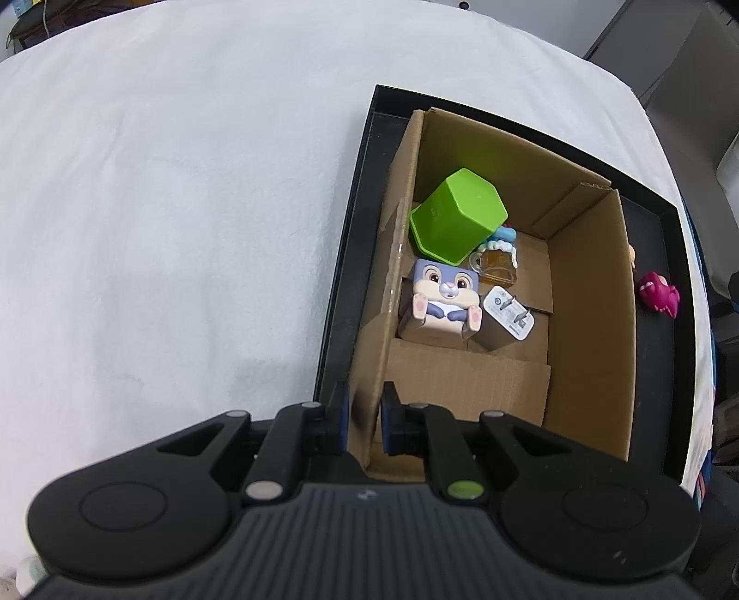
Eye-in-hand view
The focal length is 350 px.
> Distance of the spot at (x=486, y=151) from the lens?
It's about 193 millimeters away.
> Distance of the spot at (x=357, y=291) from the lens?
It's about 244 millimeters away.
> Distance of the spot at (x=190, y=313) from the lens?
It's about 224 millimeters away.
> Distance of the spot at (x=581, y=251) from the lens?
It's about 218 millimeters away.
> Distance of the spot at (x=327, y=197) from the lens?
It's about 263 millimeters away.
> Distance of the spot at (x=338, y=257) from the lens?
It's about 229 millimeters away.
